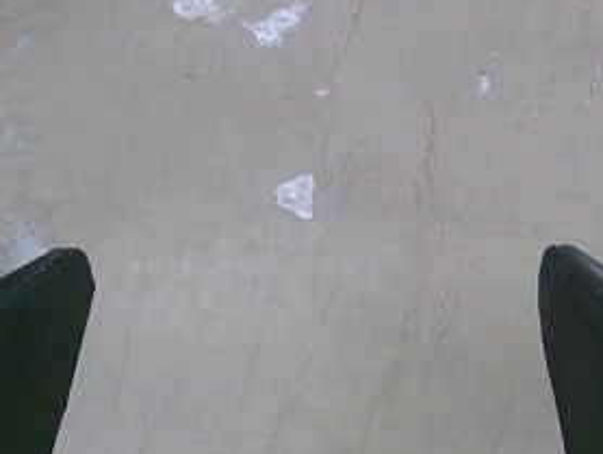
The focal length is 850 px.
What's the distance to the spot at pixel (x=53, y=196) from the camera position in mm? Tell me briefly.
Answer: The depth is 349 mm.
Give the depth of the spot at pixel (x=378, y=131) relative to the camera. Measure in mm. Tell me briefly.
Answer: Estimated at 329 mm.
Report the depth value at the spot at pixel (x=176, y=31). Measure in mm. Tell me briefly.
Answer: Roughly 345 mm.
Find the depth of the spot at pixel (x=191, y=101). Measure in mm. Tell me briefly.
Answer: It's 342 mm away.
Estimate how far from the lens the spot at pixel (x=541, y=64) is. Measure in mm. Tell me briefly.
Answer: 320 mm.
